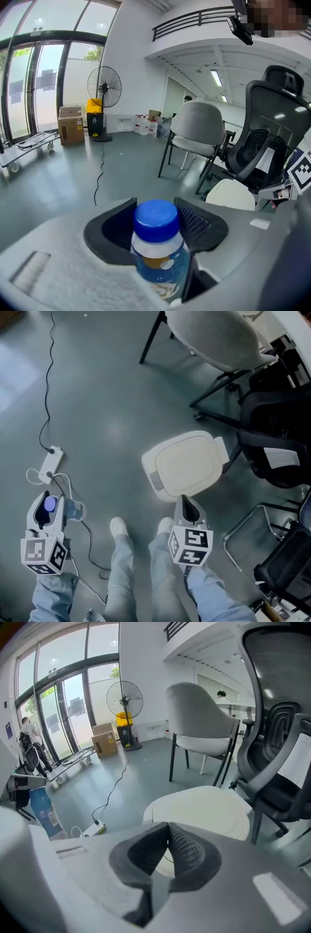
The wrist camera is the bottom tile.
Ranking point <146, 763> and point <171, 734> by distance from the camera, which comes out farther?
Point <171, 734>
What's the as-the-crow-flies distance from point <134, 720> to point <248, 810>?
Around 282.8 cm
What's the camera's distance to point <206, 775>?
Around 95.2 cm
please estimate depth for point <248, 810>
Around 18.3 cm
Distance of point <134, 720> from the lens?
Around 230.4 cm
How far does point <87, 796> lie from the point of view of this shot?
Around 96.5 cm
